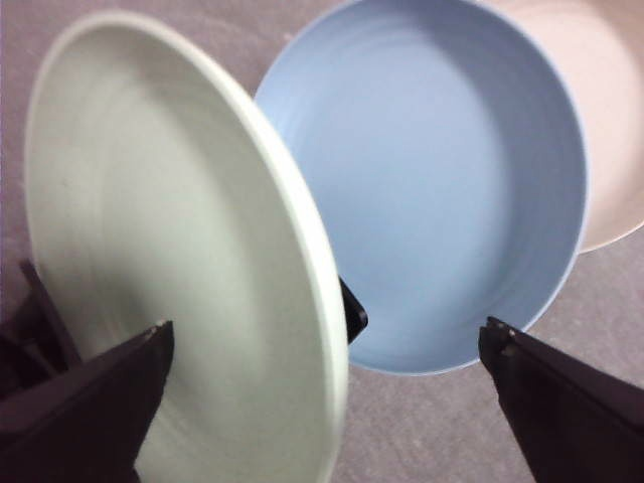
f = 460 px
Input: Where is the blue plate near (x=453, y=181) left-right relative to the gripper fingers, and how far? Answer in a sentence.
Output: Laterally, the blue plate near (x=453, y=181) lies away from the gripper tips by 6.5 cm right.
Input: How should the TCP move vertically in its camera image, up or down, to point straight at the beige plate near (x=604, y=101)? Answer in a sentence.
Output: From the wrist cam's viewpoint, getting the tool on the beige plate near (x=604, y=101) means going up.
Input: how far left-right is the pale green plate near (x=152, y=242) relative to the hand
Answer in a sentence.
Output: With respect to the gripper tips, the lateral displacement of the pale green plate near (x=152, y=242) is 7.7 cm left.
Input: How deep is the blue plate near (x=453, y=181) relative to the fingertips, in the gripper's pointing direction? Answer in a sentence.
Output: The forward distance from the fingertips along the tool axis to the blue plate near (x=453, y=181) is 12.2 cm.
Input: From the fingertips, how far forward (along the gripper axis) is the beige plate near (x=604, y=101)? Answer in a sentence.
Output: Along the gripper's pointing direction, the beige plate near (x=604, y=101) lies ahead of the fingertips by 22.2 cm.
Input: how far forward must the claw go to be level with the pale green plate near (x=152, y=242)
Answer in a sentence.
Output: The remaining forward travel before the fingers are even with the pale green plate near (x=152, y=242) is 7.2 cm.
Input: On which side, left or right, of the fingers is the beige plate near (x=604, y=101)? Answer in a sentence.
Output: With the gripper as reference, the beige plate near (x=604, y=101) sits to the right.
